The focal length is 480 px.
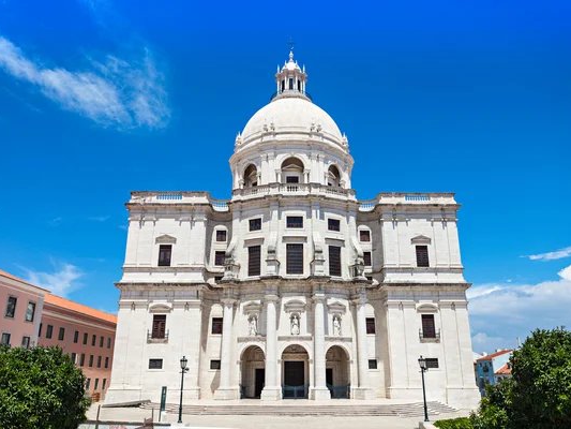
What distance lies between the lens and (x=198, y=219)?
4316cm

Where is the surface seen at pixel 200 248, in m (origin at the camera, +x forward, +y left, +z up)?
(42.27, 7.47, -2.98)

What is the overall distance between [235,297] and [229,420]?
1215 centimetres

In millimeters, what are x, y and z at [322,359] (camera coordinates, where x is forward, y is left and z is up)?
(36843, -2915, -11255)

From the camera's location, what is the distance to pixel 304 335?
124 ft

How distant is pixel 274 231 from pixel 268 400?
13555 millimetres

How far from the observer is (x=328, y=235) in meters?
41.2

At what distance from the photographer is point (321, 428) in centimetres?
2568

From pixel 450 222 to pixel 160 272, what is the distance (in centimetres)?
2638

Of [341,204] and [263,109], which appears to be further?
[263,109]

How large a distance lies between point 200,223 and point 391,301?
1811cm

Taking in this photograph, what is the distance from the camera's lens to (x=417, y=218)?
43.4 metres

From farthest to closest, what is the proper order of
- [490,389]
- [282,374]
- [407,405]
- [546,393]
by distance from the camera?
1. [282,374]
2. [407,405]
3. [490,389]
4. [546,393]

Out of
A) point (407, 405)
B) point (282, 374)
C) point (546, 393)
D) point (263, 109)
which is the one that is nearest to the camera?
point (546, 393)

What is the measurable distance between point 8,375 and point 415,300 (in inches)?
1272

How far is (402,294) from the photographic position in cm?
4056

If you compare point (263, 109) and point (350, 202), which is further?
point (263, 109)

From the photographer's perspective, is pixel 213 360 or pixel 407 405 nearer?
pixel 407 405

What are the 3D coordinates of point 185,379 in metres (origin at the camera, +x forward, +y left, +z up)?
(38.47, 8.00, -13.21)

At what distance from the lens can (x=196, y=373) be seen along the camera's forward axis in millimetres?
38638

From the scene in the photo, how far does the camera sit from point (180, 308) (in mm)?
40338

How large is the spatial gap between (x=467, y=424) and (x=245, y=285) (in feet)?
77.7

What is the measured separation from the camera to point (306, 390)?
3794 centimetres
